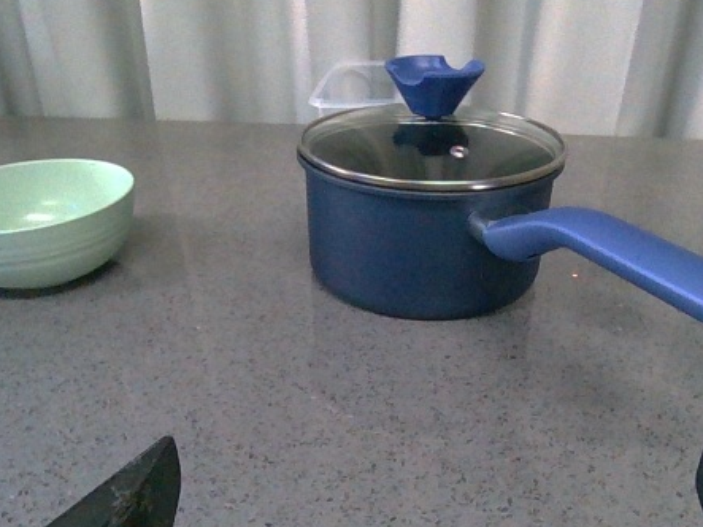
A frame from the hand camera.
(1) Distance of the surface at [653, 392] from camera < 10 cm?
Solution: no
